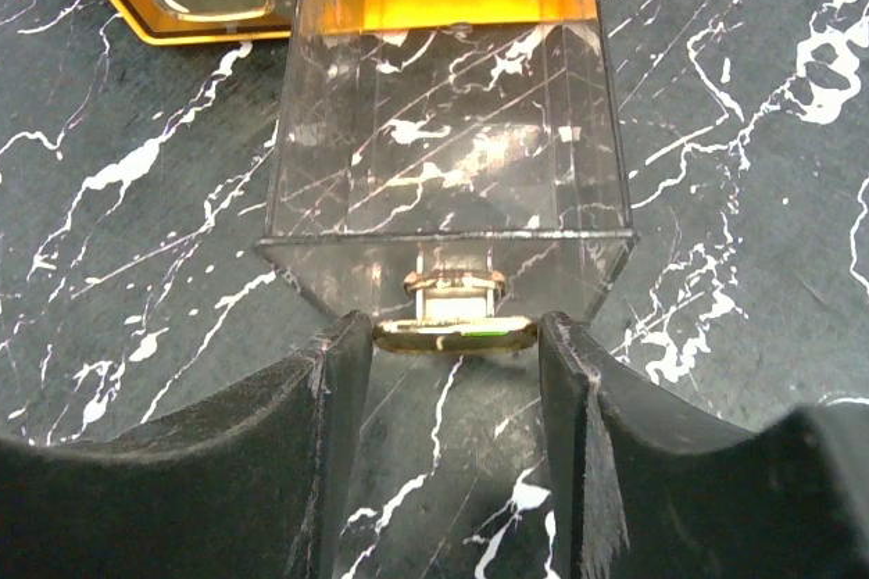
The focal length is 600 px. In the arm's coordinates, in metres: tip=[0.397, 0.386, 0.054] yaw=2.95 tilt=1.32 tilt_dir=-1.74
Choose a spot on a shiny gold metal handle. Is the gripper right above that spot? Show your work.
Shiny gold metal handle: pixel (454, 331)
Going straight down, the gripper lands at: (451, 324)
Offset right in the image ≈ 0.001 m
Offset up in the image ≈ -0.004 m
Image right, in the arm's axes = (cos(yaw), sin(yaw)) = (cos(2.95), sin(2.95)) = (-0.982, 0.190)
Image up, in the arm's axes = (-sin(yaw), cos(yaw)) = (-0.190, -0.982)
Move = offset right * image right + offset up * image up = 0.001 * (-0.982, 0.190) + (-0.004) * (-0.190, -0.982) = (0.000, 0.004) m
Goal = tip + move = (0.397, 0.386) + (0.000, 0.004) = (0.397, 0.390) m
Length of the move = sqrt(0.000^2 + 0.004^2) = 0.004 m
Lined up (within 0.02 m)? 0.004 < 0.02, so yes
